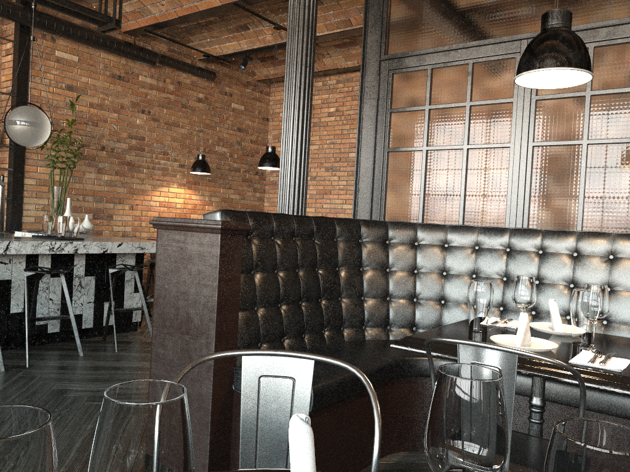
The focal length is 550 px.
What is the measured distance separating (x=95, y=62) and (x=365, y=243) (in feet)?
16.6

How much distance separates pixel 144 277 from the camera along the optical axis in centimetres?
750

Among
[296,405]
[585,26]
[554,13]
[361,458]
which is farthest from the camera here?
[585,26]

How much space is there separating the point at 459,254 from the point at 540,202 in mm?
708

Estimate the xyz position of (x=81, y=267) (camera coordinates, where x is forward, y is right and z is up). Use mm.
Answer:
(4884, -2090, -284)

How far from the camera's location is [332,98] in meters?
8.60

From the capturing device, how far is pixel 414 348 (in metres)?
1.99

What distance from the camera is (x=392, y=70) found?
4.18 meters

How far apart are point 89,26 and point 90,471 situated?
23.7 ft

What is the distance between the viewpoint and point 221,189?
8.56 metres

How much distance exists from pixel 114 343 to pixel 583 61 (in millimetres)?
4287

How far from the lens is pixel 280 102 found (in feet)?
30.2

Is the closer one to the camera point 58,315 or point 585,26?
point 585,26

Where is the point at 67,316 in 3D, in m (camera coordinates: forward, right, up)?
(4.38, -1.98, -0.64)

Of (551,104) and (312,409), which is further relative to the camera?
(551,104)

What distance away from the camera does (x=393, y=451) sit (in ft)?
9.23

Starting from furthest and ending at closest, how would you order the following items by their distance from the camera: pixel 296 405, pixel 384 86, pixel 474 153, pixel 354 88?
1. pixel 354 88
2. pixel 384 86
3. pixel 474 153
4. pixel 296 405

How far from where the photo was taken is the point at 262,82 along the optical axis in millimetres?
9088

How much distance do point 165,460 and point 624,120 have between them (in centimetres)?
355

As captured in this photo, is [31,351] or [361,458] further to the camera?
[31,351]

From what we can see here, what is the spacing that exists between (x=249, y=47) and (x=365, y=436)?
607 cm

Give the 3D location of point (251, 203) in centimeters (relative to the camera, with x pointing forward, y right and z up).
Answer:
(914, -106, 54)

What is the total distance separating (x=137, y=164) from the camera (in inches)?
287
